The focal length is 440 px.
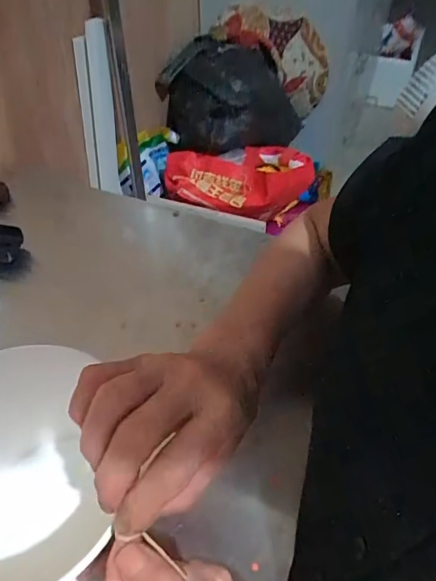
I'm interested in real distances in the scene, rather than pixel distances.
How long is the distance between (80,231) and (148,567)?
46.9cm

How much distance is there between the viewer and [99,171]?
1.015 metres

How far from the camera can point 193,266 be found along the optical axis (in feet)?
1.884

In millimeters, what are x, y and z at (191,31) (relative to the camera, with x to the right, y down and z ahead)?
(-63, -618, 1060)

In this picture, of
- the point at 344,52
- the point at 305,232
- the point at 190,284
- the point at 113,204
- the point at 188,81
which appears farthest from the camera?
the point at 344,52

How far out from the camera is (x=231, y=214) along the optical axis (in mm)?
967

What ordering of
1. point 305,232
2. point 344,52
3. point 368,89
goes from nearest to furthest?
1. point 305,232
2. point 344,52
3. point 368,89

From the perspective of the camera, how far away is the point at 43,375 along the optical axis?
0.345 m

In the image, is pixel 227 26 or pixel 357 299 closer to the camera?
pixel 357 299

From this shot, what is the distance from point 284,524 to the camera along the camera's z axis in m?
0.363

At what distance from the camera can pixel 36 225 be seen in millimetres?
605

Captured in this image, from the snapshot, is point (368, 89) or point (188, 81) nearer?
point (188, 81)

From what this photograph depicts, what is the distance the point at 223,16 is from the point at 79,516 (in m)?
1.207

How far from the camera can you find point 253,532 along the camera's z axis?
361 mm

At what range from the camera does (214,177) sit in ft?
3.329

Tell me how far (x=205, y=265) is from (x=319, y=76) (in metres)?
0.762

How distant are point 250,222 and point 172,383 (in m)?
0.757

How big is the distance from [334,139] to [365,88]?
0.950 metres

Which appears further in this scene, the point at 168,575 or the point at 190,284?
the point at 190,284

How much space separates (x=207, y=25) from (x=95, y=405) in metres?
1.164

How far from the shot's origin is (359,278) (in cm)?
38.1

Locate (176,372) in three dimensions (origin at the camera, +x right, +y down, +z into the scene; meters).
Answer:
(-0.023, 0.046, 0.249)

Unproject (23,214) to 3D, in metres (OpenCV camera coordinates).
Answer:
(-0.267, -0.105, 0.611)
